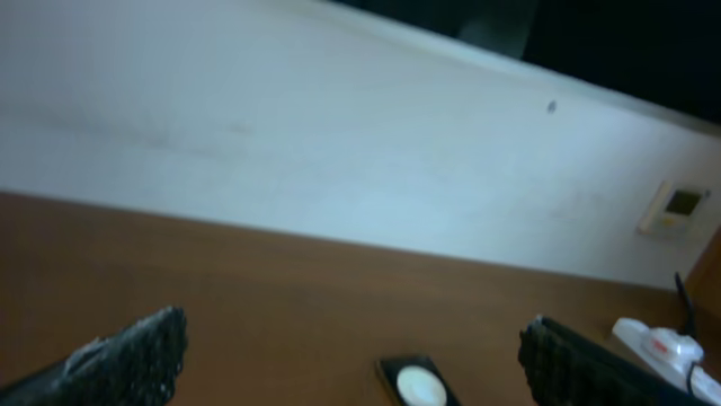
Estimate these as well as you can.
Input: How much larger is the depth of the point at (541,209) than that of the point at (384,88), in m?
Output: 0.155m
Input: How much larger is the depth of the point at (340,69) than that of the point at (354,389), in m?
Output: 0.186m
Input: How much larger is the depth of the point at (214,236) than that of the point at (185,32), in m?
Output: 0.078m
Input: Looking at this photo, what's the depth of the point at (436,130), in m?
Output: 0.642m
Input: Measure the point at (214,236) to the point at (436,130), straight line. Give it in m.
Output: 0.415m
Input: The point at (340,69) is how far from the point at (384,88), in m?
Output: 0.078m
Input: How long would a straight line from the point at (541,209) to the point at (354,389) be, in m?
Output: 0.558m
